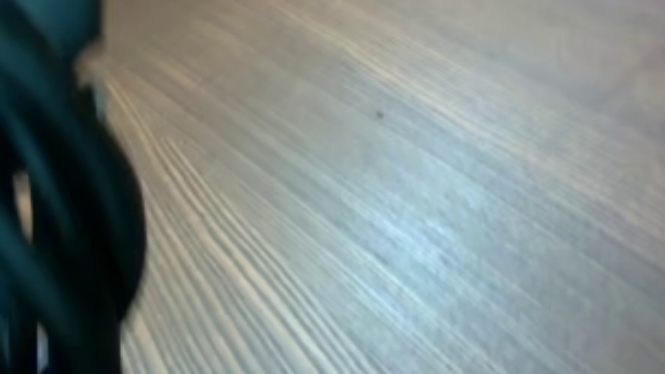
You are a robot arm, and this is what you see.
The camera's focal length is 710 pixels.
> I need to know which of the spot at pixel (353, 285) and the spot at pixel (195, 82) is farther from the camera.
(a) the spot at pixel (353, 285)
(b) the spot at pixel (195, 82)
(b)
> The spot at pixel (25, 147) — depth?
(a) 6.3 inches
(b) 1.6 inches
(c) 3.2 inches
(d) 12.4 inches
(c)
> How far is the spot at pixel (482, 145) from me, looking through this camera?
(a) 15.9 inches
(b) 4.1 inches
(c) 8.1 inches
(a)
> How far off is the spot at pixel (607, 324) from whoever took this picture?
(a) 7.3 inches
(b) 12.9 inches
(b)
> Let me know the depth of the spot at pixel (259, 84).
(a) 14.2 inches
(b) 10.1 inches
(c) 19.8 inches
(c)
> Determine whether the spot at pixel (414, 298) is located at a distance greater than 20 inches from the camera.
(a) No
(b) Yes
(a)
